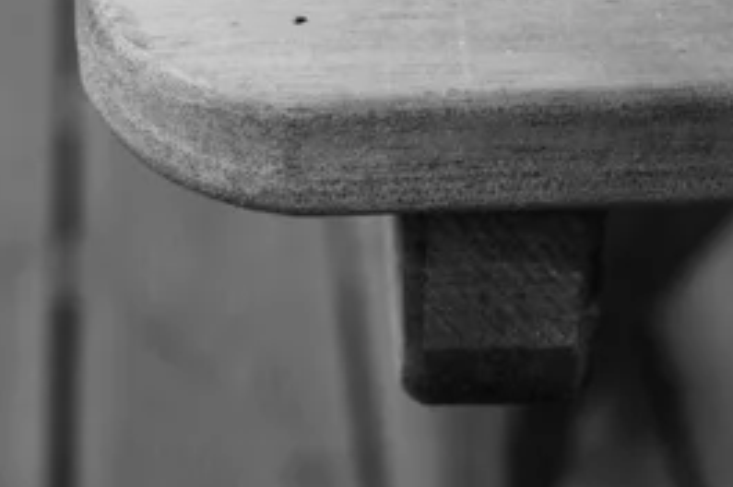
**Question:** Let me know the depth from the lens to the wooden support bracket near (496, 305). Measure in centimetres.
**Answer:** About 38.3 centimetres.

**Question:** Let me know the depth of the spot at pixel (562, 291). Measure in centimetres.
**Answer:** About 38.1 centimetres.

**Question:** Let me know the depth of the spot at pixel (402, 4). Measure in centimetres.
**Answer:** About 35.8 centimetres.

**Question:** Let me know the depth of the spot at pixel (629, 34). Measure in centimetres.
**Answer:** About 35.6 centimetres.

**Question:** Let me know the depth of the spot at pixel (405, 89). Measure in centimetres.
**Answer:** About 35.2 centimetres.

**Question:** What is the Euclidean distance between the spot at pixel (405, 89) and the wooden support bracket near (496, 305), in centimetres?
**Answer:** 4.7 centimetres or so.

